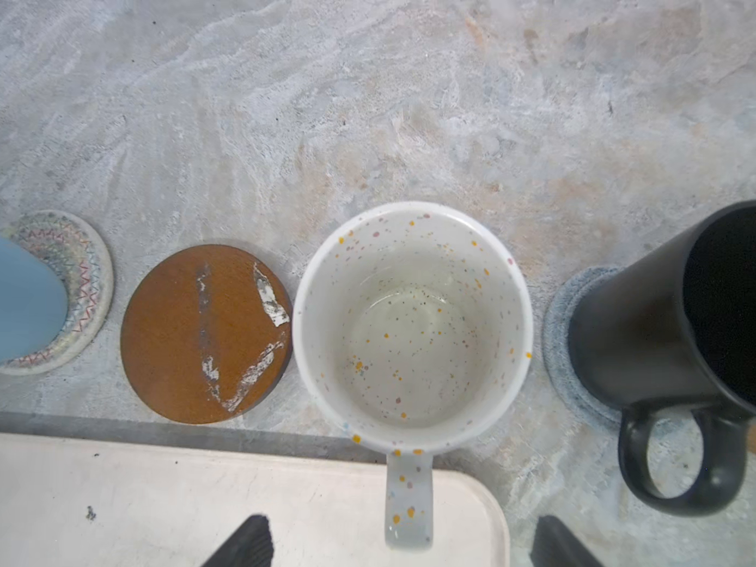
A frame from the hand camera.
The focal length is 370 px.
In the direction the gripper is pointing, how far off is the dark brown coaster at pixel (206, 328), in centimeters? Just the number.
14.9

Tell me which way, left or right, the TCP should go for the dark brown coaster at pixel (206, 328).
left

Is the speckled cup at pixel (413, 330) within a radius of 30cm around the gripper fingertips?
yes

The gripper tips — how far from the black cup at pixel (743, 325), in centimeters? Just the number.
21.2

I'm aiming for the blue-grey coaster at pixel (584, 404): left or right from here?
right

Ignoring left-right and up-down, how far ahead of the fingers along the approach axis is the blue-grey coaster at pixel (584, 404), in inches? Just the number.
4.7

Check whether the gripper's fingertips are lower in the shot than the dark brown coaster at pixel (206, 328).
yes

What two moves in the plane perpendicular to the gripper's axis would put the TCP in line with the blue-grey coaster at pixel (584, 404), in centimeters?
11.6 right and 5.6 down

